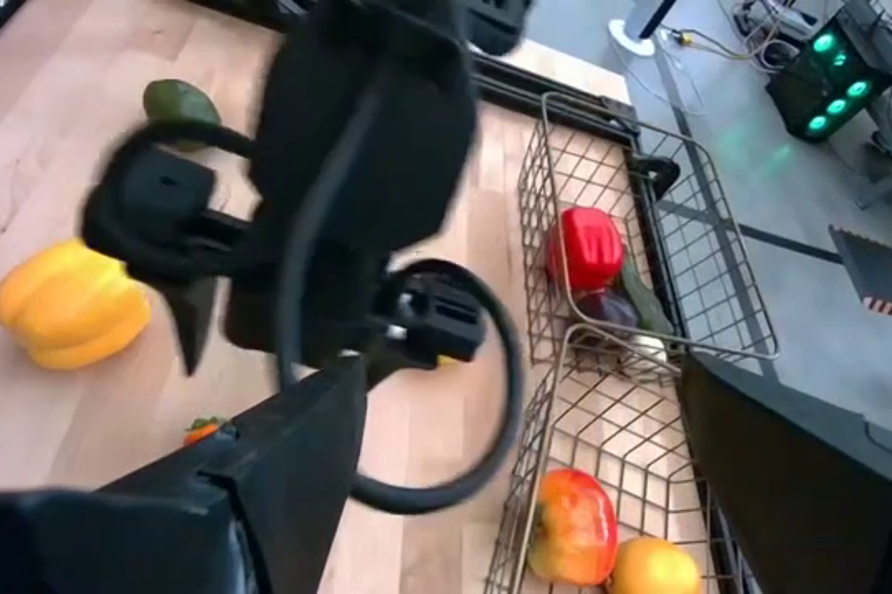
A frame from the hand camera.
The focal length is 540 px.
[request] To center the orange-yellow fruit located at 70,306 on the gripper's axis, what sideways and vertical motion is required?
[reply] Left by 25.8 centimetres, down by 6.6 centimetres.
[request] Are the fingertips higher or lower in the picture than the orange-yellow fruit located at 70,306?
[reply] Lower.
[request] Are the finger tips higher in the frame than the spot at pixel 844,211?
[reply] No.
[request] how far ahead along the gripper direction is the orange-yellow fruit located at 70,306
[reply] Around 21.1 centimetres.
